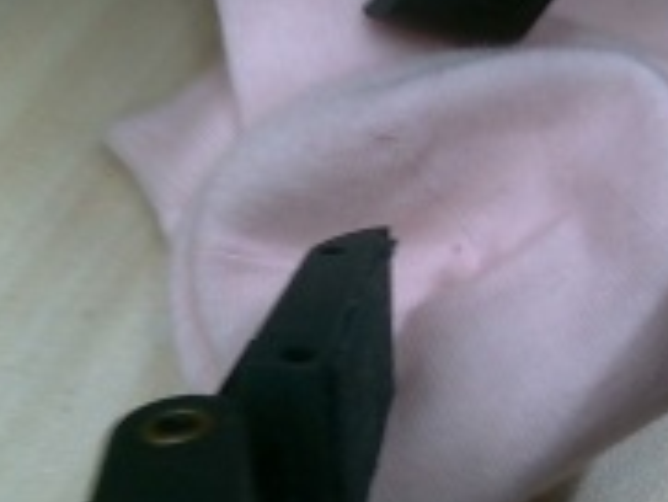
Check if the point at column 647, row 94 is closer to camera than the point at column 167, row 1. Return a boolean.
True
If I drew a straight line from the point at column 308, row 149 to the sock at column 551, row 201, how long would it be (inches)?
About 1.3 in.
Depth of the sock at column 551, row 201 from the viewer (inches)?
About 4.0 in.
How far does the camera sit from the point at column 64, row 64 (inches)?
About 5.9 in.
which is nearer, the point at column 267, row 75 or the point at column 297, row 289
The point at column 297, row 289.
